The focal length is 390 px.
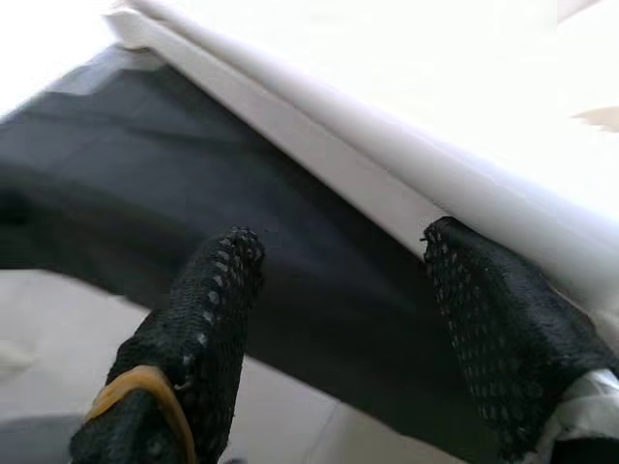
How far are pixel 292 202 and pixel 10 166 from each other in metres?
0.227

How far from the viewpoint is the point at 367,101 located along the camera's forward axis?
115 millimetres

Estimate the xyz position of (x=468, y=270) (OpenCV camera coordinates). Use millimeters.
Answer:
(30, 8, 74)

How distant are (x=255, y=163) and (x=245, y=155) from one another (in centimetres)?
1.2

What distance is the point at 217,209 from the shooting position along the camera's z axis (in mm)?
184

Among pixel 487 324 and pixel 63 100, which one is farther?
pixel 63 100

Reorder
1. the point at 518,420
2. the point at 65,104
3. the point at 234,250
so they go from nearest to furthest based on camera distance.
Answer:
the point at 518,420, the point at 234,250, the point at 65,104

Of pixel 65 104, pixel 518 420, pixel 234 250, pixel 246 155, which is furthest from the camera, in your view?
pixel 65 104

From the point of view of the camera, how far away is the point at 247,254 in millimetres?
90

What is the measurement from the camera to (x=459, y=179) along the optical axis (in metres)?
0.086

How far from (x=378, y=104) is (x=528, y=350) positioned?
3.03 inches

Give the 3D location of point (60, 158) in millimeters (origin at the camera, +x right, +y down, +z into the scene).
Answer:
(-168, -46, 261)

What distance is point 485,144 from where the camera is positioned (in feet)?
0.293

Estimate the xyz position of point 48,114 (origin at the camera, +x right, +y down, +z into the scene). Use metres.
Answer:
(-0.215, -0.092, 0.321)

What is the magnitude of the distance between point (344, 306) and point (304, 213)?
4.5 cm

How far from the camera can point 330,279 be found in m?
0.142

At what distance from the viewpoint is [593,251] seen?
7.0 cm

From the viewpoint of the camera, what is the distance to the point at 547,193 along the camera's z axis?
3.01 inches

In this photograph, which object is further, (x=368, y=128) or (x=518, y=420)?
(x=368, y=128)

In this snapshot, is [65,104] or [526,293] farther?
[65,104]

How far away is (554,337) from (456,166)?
0.141ft

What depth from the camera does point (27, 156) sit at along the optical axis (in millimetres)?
276
